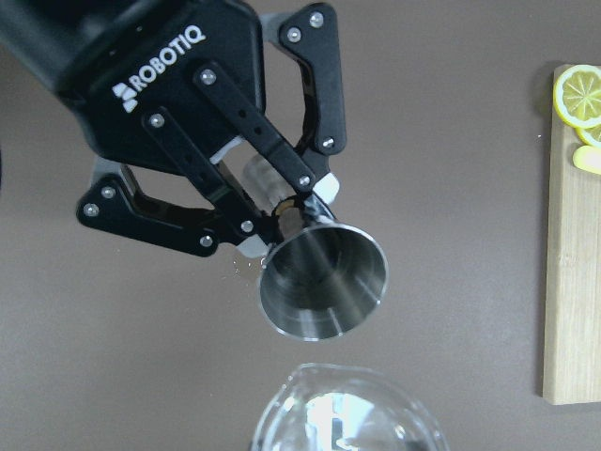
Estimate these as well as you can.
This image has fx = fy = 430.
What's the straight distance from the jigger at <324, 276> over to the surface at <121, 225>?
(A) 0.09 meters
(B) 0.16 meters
A
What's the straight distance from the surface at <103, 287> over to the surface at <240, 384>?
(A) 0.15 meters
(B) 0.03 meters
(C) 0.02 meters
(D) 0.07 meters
A
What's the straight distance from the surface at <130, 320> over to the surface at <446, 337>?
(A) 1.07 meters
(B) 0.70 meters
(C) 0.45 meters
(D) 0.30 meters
D
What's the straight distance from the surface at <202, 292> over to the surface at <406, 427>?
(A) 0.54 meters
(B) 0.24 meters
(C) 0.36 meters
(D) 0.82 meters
B
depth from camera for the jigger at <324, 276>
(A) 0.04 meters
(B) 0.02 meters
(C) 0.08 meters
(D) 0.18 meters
D
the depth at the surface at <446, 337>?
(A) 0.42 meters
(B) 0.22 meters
A
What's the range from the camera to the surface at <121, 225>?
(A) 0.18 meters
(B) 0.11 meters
A
